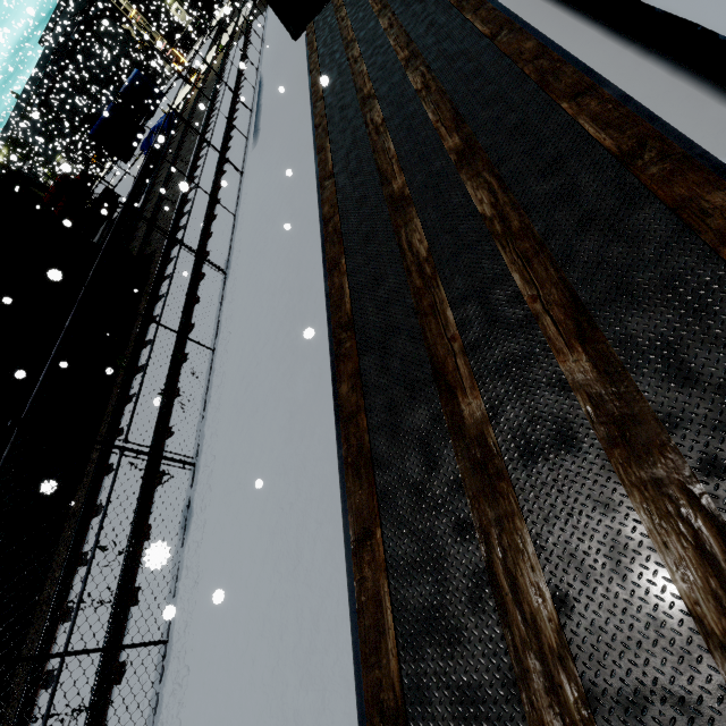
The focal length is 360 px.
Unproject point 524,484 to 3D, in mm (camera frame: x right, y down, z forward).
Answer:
(648, 489, 1455)

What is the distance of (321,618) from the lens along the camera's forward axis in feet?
10.8

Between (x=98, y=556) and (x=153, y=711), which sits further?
(x=98, y=556)

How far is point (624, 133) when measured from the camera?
1.83 metres

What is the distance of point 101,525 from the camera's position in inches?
159

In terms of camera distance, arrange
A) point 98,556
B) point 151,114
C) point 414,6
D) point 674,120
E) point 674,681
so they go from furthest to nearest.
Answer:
point 151,114
point 98,556
point 414,6
point 674,120
point 674,681

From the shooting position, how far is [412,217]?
8.49ft

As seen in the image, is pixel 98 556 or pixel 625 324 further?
pixel 98 556

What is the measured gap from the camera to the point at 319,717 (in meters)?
2.92

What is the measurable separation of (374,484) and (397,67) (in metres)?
4.23

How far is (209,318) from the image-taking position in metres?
7.09

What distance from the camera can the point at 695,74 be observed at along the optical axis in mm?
3467

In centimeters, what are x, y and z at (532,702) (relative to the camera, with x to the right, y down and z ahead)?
(54, 109, 117)

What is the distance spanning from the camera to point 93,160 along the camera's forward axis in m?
34.6

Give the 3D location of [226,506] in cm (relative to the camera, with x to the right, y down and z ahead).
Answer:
(-171, 179, 454)

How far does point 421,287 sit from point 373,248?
2.27ft

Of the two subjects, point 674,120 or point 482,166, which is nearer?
point 482,166

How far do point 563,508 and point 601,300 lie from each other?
89 centimetres

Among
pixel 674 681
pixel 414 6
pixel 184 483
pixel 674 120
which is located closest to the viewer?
pixel 674 681

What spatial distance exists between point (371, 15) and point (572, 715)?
7124 millimetres

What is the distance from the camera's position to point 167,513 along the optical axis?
5086 mm

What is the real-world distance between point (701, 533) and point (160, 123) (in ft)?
116

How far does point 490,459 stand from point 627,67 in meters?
5.00
